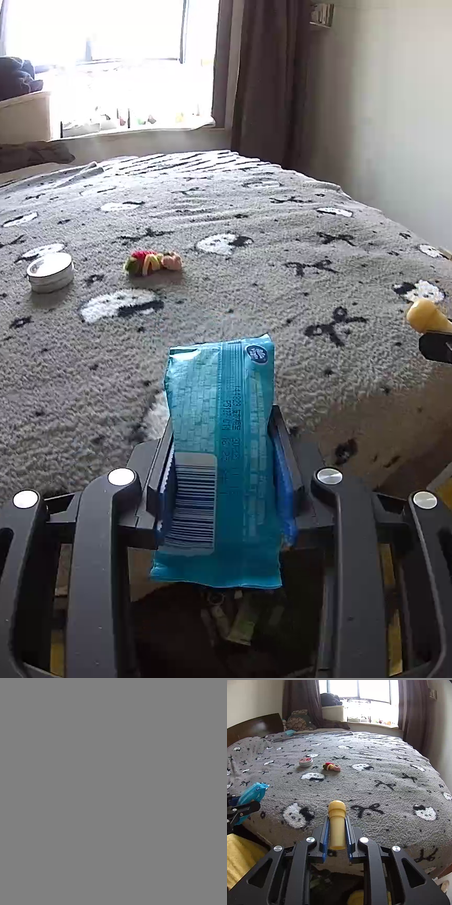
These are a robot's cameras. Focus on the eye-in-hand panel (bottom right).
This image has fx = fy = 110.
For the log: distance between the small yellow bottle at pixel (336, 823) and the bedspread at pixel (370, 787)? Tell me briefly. Straight line: 10.3 inches.
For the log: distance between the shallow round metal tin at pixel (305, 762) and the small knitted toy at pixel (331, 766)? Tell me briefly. Straight line: 5.2 inches.
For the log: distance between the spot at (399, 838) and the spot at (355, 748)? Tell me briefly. Straight line: 23.8 inches.
